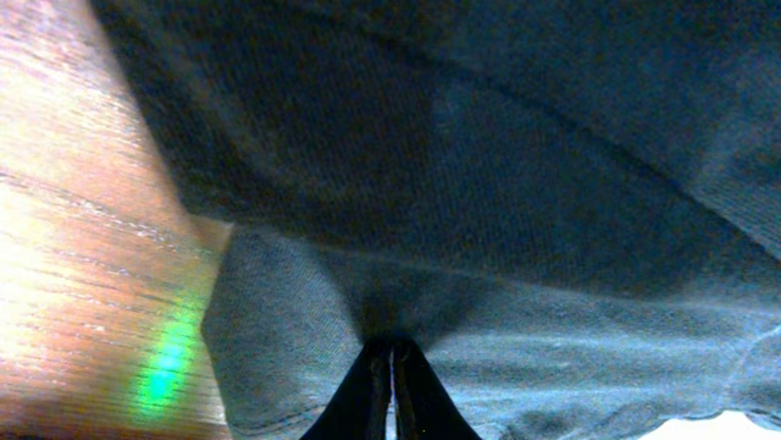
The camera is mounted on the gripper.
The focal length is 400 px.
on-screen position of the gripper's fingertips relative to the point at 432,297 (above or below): below
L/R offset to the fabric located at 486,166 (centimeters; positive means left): -1.6
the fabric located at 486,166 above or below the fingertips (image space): above
